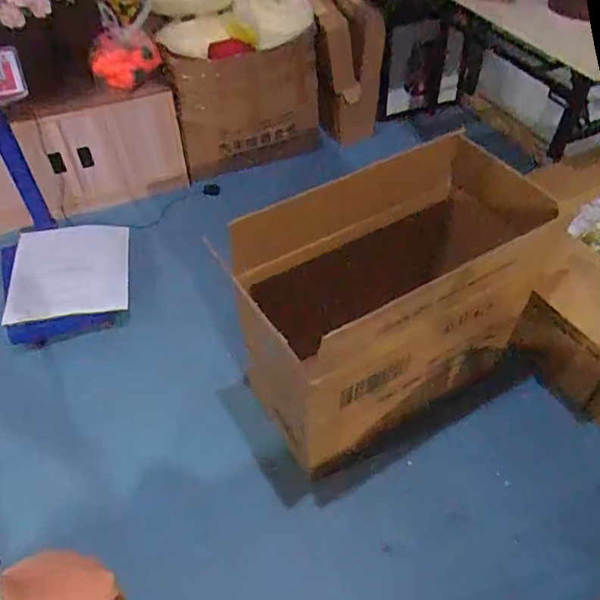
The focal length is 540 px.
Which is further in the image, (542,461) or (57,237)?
(57,237)

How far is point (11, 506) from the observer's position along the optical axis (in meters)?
1.991

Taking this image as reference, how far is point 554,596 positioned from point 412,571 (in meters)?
0.317

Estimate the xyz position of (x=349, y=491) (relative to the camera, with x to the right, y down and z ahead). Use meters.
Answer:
(0.129, 0.497, 1.408)

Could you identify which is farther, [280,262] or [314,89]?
[314,89]

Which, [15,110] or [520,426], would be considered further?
[15,110]

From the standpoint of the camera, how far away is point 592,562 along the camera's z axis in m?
1.234

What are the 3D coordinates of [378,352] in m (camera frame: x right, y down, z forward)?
(0.155, 0.104, 1.074)

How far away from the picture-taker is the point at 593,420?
53.86 inches

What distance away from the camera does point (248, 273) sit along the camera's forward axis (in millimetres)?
1304

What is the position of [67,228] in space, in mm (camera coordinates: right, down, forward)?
(-854, -262, 1988)

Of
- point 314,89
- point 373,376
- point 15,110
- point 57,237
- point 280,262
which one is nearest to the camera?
point 373,376

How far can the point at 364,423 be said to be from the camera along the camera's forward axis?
50.22 inches

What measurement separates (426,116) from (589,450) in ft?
6.098

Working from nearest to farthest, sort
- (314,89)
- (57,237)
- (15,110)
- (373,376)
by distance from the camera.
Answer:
(373,376) → (15,110) → (57,237) → (314,89)

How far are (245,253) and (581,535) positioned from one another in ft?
3.373

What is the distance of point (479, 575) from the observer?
1299 mm

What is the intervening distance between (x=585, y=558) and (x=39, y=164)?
7.119 ft

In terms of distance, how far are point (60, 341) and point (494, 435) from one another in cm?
137.0

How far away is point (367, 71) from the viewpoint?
2.393 meters

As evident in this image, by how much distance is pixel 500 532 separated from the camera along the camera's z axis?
52.60 inches

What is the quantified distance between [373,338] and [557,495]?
2.336ft

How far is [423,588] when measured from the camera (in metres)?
1.311
